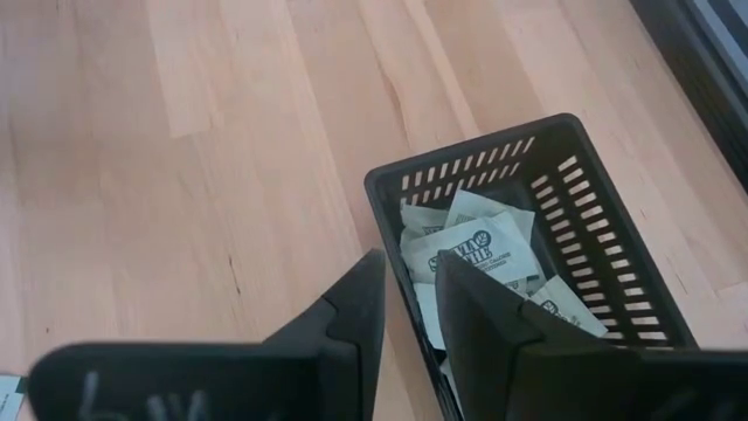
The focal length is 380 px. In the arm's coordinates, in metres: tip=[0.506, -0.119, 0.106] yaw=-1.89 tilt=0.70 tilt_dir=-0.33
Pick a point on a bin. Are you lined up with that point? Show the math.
Bin: pixel (584, 222)
Going straight down, the gripper lands at: (394, 299)
Offset right in the image ≈ 0.101 m
Offset up in the image ≈ 0.042 m
Image right, in the arm's axes = (cos(yaw), sin(yaw)) = (cos(-1.89), sin(-1.89)) = (-0.314, -0.949)
Image up, in the arm's axes = (-sin(yaw), cos(yaw)) = (0.949, -0.314)
Move = offset right × image right + offset up × image up = 0.101 × (-0.314, -0.949) + 0.042 × (0.949, -0.314) = (0.008, -0.109) m
Goal = tip + move = (0.506, -0.119) + (0.008, -0.109) = (0.514, -0.228) m
Distance to move = √(0.008² + (-0.109)²) = 0.109 m
Lined up (within 0.02 m)? 0.109 ≥ 0.02, so no
